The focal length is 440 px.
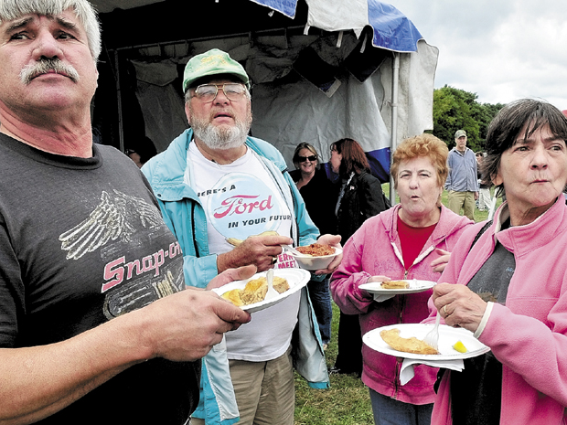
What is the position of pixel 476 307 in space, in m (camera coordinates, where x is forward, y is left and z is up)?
(1.47, -0.66, -0.32)

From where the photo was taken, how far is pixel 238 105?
2732 millimetres

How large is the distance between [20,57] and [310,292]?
168 inches

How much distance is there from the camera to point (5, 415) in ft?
3.22

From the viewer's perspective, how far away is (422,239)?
2843mm

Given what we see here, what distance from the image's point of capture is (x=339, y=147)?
5.62m

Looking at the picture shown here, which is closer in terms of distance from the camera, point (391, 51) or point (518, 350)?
point (518, 350)

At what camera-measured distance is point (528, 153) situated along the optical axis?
1.74m

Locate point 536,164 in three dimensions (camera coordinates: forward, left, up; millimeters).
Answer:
(1696, -997, 191)

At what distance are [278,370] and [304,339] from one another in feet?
0.89

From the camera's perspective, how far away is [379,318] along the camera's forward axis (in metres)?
2.73

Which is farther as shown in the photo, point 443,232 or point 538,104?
point 443,232

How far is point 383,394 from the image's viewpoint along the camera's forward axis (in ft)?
8.39

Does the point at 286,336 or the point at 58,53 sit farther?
the point at 286,336

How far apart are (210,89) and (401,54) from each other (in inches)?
139

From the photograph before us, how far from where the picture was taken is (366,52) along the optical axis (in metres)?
5.54

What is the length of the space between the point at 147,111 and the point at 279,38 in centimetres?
251

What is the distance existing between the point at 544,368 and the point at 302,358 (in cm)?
166

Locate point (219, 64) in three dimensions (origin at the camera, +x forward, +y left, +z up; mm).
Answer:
(2627, 386, 889)

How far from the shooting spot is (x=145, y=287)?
4.71ft

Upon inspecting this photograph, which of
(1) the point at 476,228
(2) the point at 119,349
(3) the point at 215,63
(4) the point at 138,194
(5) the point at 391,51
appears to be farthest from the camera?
(5) the point at 391,51

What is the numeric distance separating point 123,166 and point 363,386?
379 cm

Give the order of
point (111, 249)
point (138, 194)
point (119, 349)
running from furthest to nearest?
point (138, 194), point (111, 249), point (119, 349)
